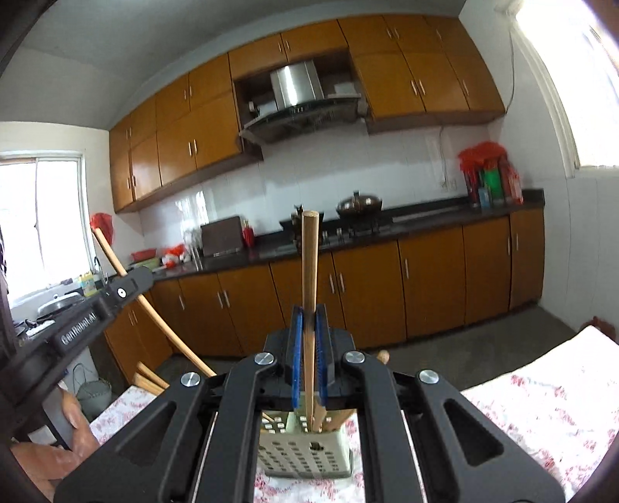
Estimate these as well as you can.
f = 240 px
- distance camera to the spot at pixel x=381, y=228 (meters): 1.43
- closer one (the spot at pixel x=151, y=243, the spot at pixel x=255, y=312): spot at pixel x=255, y=312
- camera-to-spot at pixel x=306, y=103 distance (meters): 1.27
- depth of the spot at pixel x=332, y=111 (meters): 1.39
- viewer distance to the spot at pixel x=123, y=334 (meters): 1.28
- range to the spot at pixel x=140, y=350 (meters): 1.39
